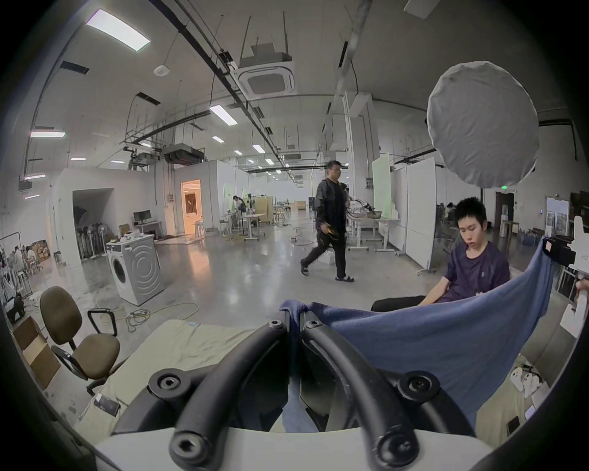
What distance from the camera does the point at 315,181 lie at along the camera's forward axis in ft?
20.245

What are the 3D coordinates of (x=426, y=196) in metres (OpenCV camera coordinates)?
(2.132, -0.648, 2.268)

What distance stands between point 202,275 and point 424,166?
424.5 cm

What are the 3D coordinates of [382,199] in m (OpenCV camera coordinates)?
(2.011, -0.847, 3.637)

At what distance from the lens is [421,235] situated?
248.9 centimetres

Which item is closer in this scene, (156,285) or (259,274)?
(156,285)

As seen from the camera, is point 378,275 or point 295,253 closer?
point 378,275

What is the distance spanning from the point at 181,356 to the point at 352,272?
8.536 ft

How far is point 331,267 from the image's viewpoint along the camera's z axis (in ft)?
9.909

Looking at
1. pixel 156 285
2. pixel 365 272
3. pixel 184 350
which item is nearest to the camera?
pixel 184 350

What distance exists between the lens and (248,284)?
8.368ft

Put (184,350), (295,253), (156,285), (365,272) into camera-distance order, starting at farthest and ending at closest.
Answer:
(295,253), (365,272), (156,285), (184,350)

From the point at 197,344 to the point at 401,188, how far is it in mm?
3974

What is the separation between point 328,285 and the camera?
7.856 ft

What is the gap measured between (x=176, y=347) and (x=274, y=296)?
5.203 feet

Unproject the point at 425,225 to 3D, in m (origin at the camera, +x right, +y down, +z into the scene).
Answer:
(2.157, -0.179, 2.375)

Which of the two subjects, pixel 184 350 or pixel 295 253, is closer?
pixel 184 350

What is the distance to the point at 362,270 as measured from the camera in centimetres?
276.3

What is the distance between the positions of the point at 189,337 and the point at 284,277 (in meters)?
2.002

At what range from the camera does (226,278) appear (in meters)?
2.714

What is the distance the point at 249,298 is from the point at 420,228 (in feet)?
9.694

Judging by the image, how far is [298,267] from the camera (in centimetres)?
309.7

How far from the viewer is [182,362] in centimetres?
58.1
